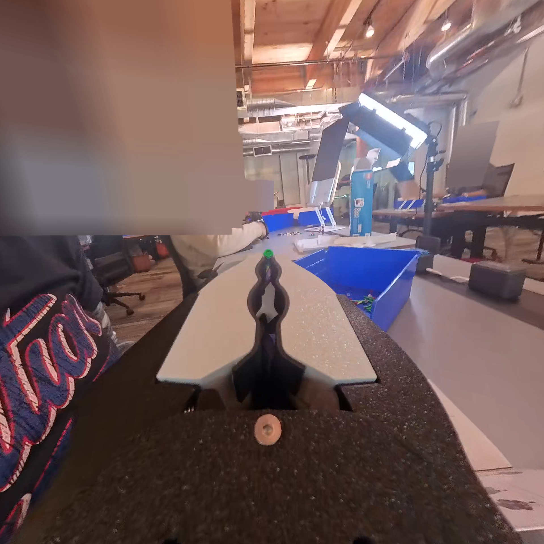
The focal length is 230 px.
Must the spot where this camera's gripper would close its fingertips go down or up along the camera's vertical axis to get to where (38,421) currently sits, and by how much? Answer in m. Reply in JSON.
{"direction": "down", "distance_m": 0.120}

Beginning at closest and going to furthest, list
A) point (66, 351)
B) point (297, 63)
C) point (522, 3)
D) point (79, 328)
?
point (66, 351)
point (79, 328)
point (522, 3)
point (297, 63)

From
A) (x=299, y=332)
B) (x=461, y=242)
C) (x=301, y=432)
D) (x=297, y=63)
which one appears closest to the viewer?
(x=301, y=432)

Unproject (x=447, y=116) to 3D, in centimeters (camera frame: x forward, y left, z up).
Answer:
(478.8, -368.8, 325.4)

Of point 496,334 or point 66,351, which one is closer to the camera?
point 66,351

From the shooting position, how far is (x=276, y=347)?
75mm

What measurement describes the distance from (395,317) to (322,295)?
0.39 metres

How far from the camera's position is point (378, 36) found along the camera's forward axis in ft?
12.63

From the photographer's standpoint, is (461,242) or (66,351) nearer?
(66,351)

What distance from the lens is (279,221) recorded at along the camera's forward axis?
1.65 metres

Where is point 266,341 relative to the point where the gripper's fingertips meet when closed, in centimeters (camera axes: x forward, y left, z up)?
(2.7, 0.2, -6.1)

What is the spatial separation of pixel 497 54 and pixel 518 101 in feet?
2.77

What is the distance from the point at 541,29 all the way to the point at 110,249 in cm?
650.1

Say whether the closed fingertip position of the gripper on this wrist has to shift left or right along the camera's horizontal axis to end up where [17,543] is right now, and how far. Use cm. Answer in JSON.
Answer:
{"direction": "left", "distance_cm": 4.2}

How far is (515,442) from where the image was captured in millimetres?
209

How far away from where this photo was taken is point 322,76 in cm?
439.8

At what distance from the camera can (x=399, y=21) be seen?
354.2 cm

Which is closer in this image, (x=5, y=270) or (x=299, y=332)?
(x=299, y=332)

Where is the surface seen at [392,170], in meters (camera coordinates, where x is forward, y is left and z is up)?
(2.568, -1.356, 1.140)

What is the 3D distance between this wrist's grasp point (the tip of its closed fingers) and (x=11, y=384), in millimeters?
205

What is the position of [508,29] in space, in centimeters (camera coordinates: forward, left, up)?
(282.6, -292.7, 299.7)

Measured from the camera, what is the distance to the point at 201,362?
0.224 feet

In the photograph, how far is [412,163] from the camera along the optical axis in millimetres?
4793

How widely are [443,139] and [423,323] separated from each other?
6.46 metres

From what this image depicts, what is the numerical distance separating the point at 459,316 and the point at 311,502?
496mm

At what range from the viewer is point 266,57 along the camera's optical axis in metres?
4.08

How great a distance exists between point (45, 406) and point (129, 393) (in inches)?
7.75
